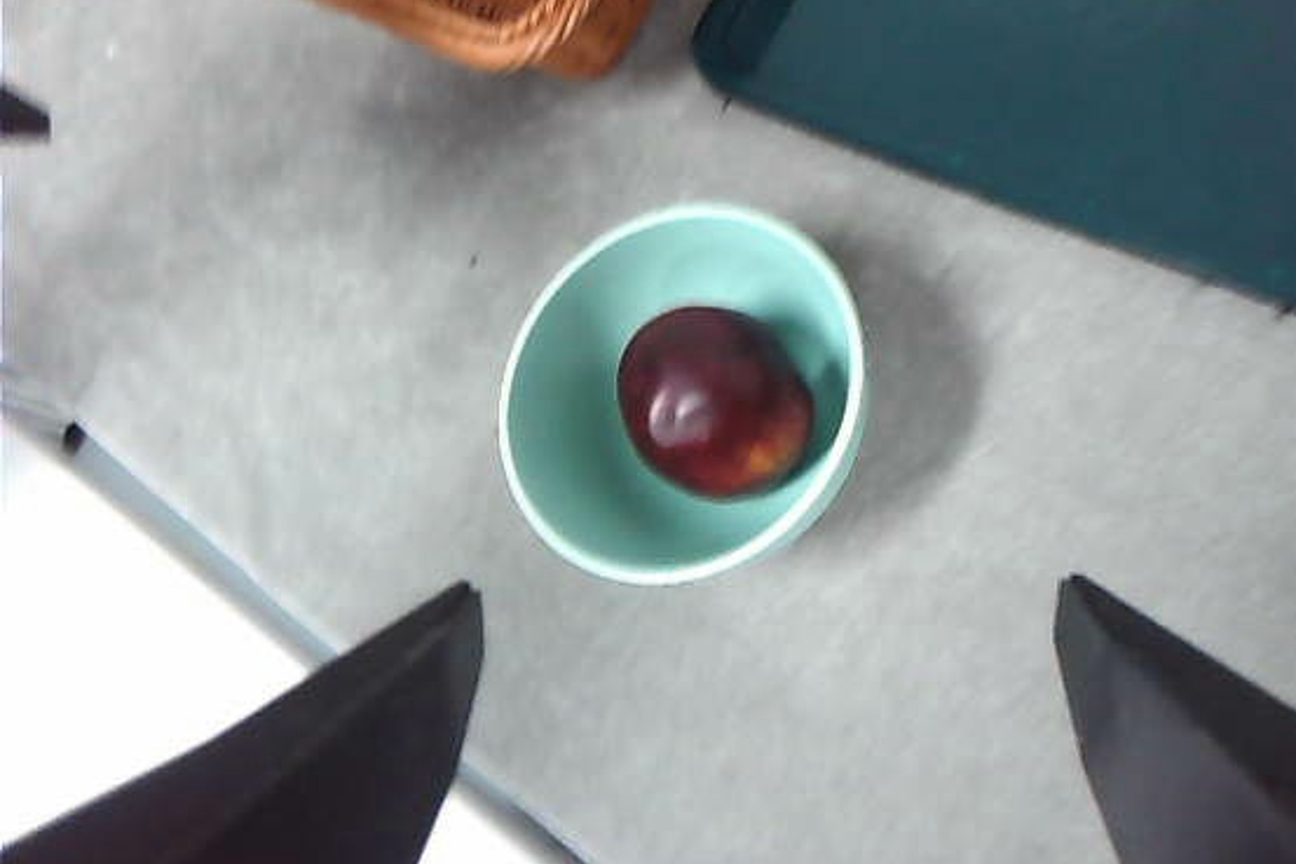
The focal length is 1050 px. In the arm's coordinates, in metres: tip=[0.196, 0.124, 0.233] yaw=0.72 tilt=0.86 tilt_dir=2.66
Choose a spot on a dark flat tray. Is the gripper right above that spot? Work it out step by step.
Dark flat tray: at (1126, 36)
Going straight down, the gripper lands at: (1050, 745)
Error right in the picture ~ 0.049 m
Error up in the picture ~ 0.226 m
Picture right, in the arm's axes = (cos(yaw), sin(yaw)) = (cos(0.72), sin(0.72)) = (0.752, 0.659)
Picture up, in the arm's axes = (-sin(yaw), cos(yaw)) = (-0.659, 0.752)
Move = error right * picture right + error up * picture up = 0.049 * (0.752, 0.659) + 0.226 * (-0.659, 0.752) = (-0.112, 0.202) m
New position = tip + move = (0.196, 0.124) + (-0.112, 0.202) = (0.084, 0.326) m
Length of the move = sqrt((-0.112)**2 + 0.202**2) = 0.231 m
Lined up (within 0.02 m)? 0.231 >= 0.02, so no
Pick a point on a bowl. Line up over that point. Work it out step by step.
Bowl: at (556, 415)
Going straight down, the gripper lands at: (1050, 745)
Error right in the picture ~ -0.146 m
Error up in the picture ~ 0.103 m
Picture right, in the arm's axes = (cos(yaw), sin(yaw)) = (cos(0.72), sin(0.72)) = (0.752, 0.659)
Picture up, in the arm's axes = (-sin(yaw), cos(yaw)) = (-0.659, 0.752)
Move = error right * picture right + error up * picture up = -0.146 * (0.752, 0.659) + 0.103 * (-0.659, 0.752) = (-0.178, -0.019) m
New position = tip + move = (0.196, 0.124) + (-0.178, -0.019) = (0.018, 0.105) m
Length of the move = sqrt((-0.178)**2 + (-0.019)**2) = 0.179 m
Already lined up (within 0.02 m)? 0.179 >= 0.02, so no
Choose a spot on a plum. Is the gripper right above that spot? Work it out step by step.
Plum: at (715, 401)
Going straight down, the gripper lands at: (1050, 745)
Error right in the picture ~ -0.078 m
Error up in the picture ~ 0.093 m
Picture right, in the arm's axes = (cos(yaw), sin(yaw)) = (cos(0.72), sin(0.72)) = (0.752, 0.659)
Picture up, in the arm's axes = (-sin(yaw), cos(yaw)) = (-0.659, 0.752)
Move = error right * picture right + error up * picture up = -0.078 * (0.752, 0.659) + 0.093 * (-0.659, 0.752) = (-0.120, 0.019) m
New position = tip + move = (0.196, 0.124) + (-0.120, 0.019) = (0.076, 0.143) m
Length of the move = sqrt((-0.120)**2 + 0.019**2) = 0.121 m
Lined up (within 0.02 m)? 0.121 >= 0.02, so no
